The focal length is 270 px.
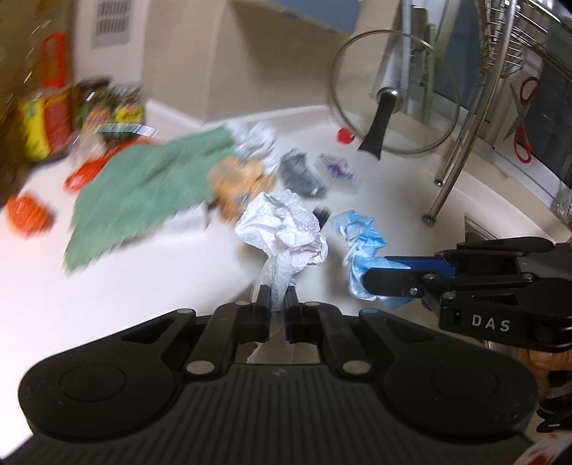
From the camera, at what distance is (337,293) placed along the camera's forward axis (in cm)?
25.7

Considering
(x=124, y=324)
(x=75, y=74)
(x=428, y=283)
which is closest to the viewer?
(x=428, y=283)

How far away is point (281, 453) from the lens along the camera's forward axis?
3.5cm

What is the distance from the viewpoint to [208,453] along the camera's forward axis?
1.33 inches

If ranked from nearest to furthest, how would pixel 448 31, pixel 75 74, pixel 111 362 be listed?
pixel 111 362
pixel 75 74
pixel 448 31

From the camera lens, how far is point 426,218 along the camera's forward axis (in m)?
0.413

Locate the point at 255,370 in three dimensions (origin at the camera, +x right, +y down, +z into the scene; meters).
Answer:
(-0.006, 0.037, 0.062)

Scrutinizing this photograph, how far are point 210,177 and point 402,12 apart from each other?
0.667m

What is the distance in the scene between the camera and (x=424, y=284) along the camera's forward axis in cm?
14.1

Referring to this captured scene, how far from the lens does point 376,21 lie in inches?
19.88

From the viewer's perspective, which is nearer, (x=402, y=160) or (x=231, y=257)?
(x=231, y=257)

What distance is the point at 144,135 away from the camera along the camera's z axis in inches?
11.64

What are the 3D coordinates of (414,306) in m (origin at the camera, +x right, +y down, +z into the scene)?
(0.151, 0.089, 0.261)

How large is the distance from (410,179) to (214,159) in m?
0.442

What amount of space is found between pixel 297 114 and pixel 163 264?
17.81 inches

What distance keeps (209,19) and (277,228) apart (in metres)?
0.324

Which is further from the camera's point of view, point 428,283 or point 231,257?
point 231,257

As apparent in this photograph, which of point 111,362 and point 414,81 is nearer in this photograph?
point 111,362

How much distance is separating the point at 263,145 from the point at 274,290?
22.8 centimetres

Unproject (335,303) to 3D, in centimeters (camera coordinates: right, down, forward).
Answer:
(5.5, 7.4, 24.6)

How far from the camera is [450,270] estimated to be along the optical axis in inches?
6.11

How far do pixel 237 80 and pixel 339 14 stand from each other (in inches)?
8.82

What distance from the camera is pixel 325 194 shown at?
15.70 inches
